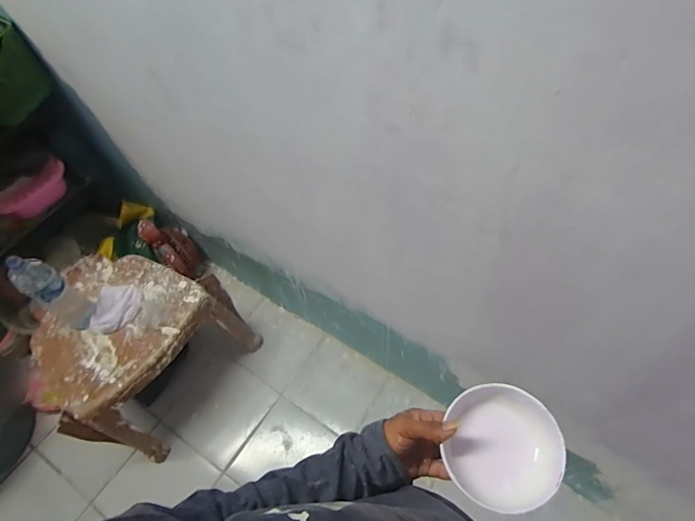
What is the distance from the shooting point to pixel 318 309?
61.15 inches

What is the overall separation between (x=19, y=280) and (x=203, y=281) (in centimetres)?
44.0

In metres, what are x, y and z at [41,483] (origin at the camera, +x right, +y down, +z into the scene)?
(-1.017, 0.748, 1.500)

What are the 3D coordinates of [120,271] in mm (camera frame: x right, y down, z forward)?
(-738, 35, 1449)

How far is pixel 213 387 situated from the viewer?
154.7 cm

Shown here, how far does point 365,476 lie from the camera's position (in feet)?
1.655

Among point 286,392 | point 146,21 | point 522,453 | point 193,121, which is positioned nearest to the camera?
point 522,453

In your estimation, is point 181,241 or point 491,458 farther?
point 181,241

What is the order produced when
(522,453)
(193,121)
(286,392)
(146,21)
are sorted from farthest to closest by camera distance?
(286,392) → (193,121) → (146,21) → (522,453)

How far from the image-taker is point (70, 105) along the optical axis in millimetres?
1337

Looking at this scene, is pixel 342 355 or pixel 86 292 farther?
pixel 342 355

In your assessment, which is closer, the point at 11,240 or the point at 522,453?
the point at 522,453

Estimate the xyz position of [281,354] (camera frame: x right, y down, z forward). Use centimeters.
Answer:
(-24.7, 36.2, 165.1)

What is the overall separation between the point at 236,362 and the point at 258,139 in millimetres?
819

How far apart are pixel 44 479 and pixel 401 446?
1556 mm

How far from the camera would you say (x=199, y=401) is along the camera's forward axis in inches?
60.45

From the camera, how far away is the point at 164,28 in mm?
1086

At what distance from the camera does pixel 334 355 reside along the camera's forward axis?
1.628 meters

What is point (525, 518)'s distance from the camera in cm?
128.4

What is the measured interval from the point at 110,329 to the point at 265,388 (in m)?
0.551

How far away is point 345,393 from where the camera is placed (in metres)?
1.588

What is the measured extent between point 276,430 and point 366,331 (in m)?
0.493

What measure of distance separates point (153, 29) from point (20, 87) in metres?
0.435
